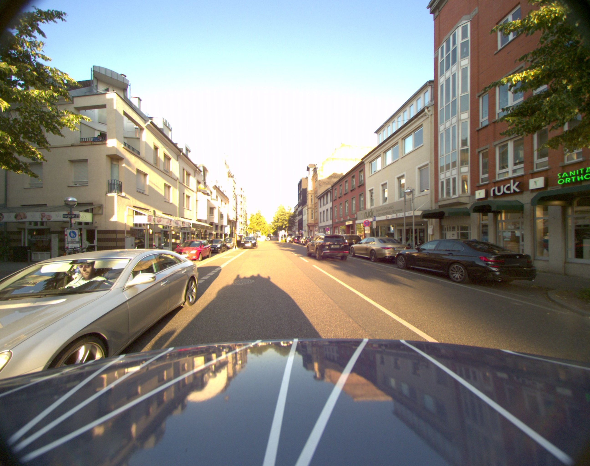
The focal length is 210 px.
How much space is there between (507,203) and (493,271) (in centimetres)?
564

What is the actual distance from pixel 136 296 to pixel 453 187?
1616cm

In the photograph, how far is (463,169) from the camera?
11.0 m

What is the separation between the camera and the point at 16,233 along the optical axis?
13.6 meters

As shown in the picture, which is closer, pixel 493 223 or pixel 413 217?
pixel 493 223

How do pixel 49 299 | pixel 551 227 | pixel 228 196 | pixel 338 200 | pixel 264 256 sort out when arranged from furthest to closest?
pixel 228 196, pixel 338 200, pixel 264 256, pixel 551 227, pixel 49 299

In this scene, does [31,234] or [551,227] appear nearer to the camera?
[551,227]

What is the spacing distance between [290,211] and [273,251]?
36.7m

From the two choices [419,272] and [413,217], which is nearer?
[419,272]

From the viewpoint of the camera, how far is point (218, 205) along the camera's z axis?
3477cm

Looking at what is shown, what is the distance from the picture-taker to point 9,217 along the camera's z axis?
12.1m

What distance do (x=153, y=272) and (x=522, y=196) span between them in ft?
43.5

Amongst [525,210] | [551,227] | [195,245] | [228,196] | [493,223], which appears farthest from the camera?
[228,196]

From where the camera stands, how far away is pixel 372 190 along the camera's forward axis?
21.7 meters

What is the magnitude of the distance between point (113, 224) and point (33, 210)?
489cm

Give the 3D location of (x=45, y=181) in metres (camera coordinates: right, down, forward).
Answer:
(-16.11, -3.48, 13.33)

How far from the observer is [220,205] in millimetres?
41080

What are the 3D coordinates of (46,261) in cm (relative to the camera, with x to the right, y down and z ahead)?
(-1646, 172, 1365)

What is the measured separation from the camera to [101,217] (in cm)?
1278

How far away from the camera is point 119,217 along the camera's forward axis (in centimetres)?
1305

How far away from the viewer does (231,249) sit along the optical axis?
27846 millimetres

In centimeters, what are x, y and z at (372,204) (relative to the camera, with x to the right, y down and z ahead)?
(820, -329, 2218)

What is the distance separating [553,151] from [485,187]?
742cm
